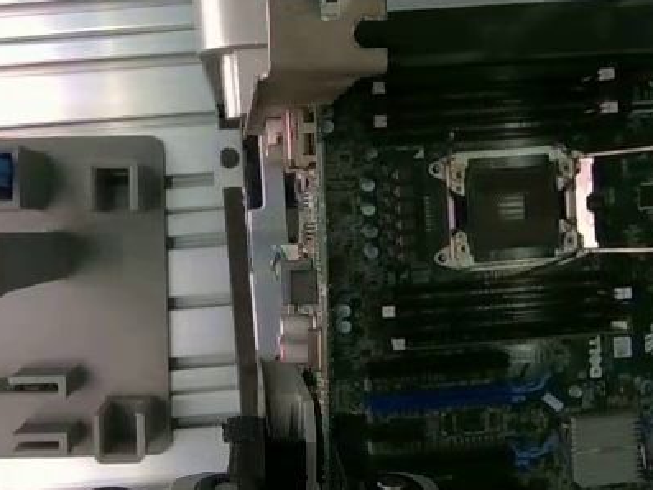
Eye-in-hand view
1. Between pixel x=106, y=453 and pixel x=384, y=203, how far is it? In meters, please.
around 0.228 meters
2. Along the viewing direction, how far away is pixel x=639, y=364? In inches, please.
around 17.0 inches
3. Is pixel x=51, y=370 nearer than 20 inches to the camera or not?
yep
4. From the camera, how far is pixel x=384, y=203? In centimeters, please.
around 41.1 centimeters
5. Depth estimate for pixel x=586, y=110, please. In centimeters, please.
around 41.9 centimeters
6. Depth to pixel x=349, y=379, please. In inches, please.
around 16.3 inches
